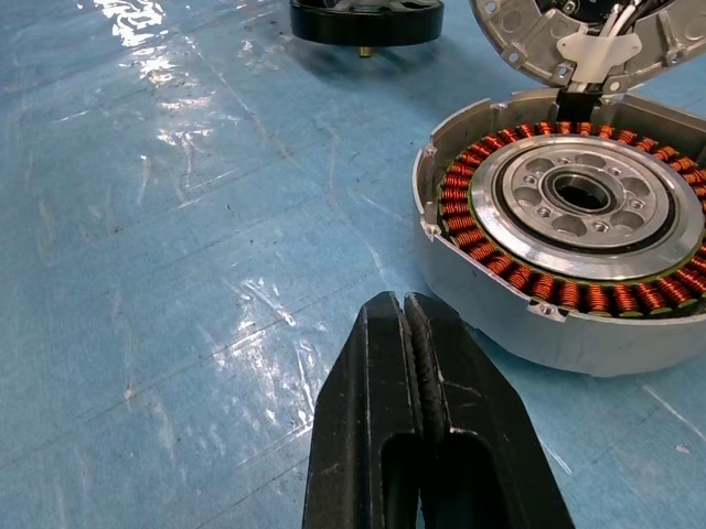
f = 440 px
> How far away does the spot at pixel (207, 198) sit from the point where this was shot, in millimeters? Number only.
183
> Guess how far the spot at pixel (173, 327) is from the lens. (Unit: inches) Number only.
5.6
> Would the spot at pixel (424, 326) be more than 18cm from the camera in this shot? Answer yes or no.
No
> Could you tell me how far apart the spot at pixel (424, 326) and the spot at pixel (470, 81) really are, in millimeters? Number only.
189
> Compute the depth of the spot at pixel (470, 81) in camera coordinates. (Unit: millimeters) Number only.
227
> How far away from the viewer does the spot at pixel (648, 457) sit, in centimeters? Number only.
10.7
